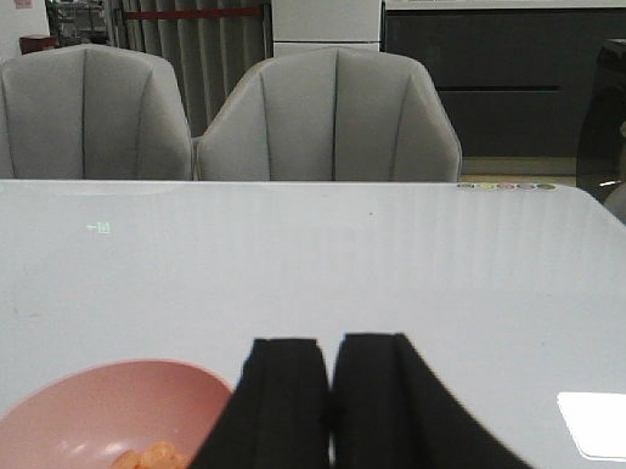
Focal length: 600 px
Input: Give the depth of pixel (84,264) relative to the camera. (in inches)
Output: 25.1 in
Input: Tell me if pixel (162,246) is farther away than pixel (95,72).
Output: No
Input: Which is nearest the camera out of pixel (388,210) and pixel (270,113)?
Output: Pixel (388,210)
